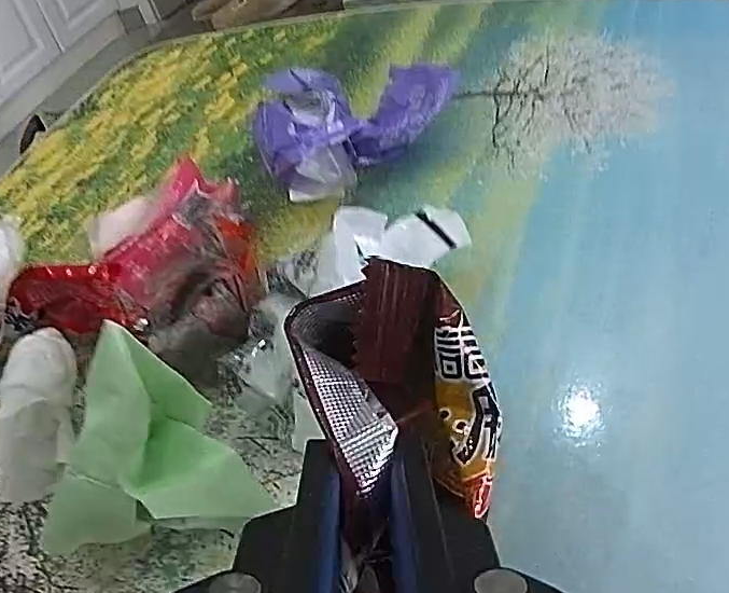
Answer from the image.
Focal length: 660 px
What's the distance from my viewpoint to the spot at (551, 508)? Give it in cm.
Maybe 17 cm.
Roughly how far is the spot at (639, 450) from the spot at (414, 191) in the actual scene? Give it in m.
I'd say 0.15 m.
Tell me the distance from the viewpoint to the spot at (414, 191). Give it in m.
0.29 m or so.
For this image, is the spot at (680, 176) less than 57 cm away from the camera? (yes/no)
yes
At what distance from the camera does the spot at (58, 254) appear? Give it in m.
Roughly 0.34 m from the viewpoint.
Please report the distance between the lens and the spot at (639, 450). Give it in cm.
Around 17 cm.
